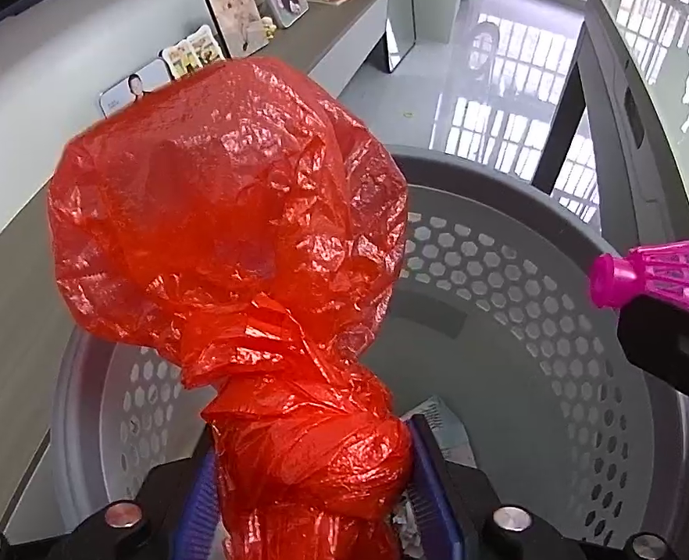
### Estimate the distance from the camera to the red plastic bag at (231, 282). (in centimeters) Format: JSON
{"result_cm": 11.8}

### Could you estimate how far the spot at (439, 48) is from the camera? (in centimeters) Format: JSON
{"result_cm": 206.6}

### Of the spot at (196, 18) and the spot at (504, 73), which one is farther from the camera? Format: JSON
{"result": "spot at (504, 73)"}

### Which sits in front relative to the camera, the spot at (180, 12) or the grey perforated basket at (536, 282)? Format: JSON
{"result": "grey perforated basket at (536, 282)"}

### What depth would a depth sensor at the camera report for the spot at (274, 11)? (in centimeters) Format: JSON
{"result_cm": 111.1}

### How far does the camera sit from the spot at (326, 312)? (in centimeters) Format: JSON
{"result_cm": 12.1}

